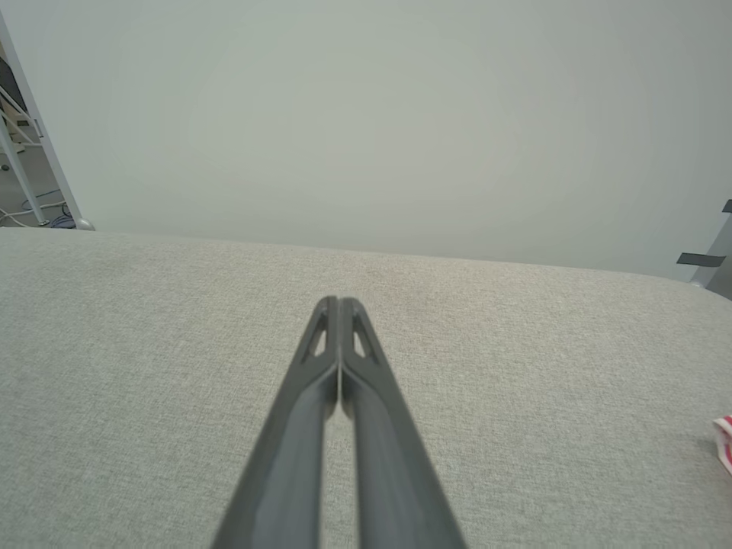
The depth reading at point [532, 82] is 52.1 cm.
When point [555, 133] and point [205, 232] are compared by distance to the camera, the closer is point [555, 133].
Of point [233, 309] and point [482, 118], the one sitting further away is point [482, 118].
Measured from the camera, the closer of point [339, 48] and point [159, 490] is point [159, 490].
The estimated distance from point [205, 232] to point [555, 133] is 63.8 cm.
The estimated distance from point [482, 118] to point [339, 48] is 22.7 cm.
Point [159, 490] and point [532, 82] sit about 60.5 cm from each other.
